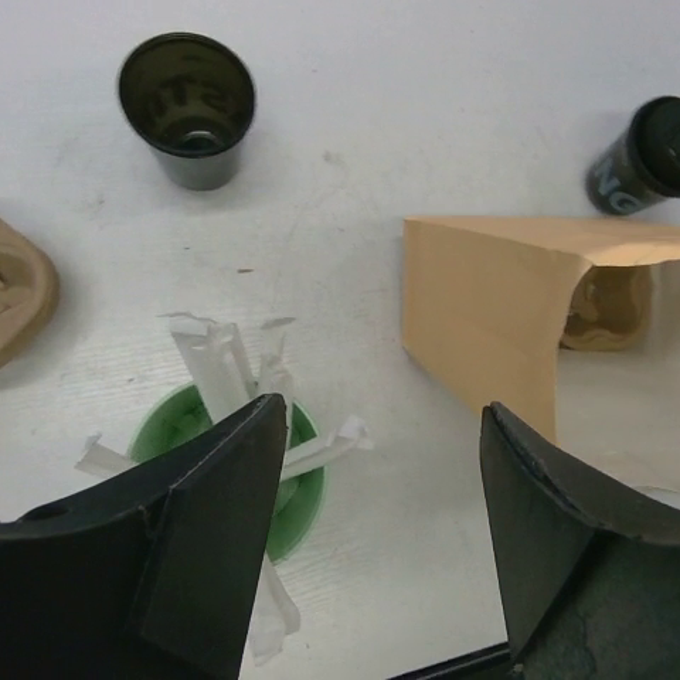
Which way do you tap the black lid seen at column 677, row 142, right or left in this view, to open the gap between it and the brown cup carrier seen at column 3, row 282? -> right
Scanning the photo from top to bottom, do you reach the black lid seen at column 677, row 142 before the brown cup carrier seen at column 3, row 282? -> yes
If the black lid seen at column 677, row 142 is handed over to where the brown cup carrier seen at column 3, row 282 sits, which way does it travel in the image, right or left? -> left
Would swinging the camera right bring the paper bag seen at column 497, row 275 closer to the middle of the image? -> yes
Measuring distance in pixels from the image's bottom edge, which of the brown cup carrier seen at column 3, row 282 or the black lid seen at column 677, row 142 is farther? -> the black lid
